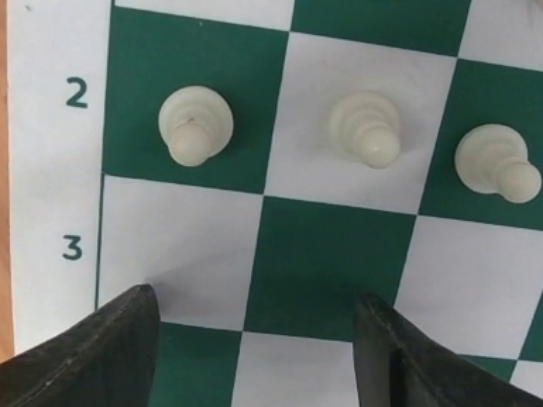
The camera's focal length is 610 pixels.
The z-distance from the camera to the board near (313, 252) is 6 inches.
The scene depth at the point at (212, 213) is 6 inches.
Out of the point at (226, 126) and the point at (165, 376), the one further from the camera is the point at (165, 376).
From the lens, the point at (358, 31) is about 5 inches away.
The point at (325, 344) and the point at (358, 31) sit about 3 inches from each other.
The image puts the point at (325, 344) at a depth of 6 inches.
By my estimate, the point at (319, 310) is 6 inches from the camera.
